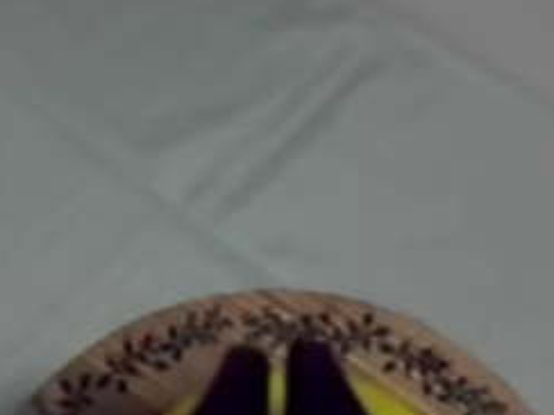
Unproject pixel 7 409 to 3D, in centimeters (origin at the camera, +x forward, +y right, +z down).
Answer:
(43.5, -13.9, 10.5)

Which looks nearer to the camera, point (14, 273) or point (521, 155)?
point (14, 273)

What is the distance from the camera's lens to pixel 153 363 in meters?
0.447

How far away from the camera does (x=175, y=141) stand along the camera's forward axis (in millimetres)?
520

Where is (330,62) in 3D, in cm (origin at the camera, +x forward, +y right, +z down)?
(55.6, 3.4, -9.2)

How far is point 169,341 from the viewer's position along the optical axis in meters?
0.452

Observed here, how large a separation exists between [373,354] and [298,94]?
0.176 meters

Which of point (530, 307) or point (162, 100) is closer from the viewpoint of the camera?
point (530, 307)

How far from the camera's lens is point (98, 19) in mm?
563

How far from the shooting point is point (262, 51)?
21.92 inches

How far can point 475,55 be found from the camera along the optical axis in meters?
0.562

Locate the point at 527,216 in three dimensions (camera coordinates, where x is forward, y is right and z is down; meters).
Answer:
(0.510, 0.148, 0.006)

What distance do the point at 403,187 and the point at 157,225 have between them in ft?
0.471

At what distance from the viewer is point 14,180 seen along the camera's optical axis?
19.71 inches

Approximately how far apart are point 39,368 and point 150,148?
5.78 inches

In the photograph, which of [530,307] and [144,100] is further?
[144,100]

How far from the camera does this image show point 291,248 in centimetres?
49.1

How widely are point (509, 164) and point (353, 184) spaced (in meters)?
0.099

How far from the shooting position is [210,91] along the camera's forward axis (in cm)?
54.0

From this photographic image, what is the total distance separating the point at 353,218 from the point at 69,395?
0.187 meters
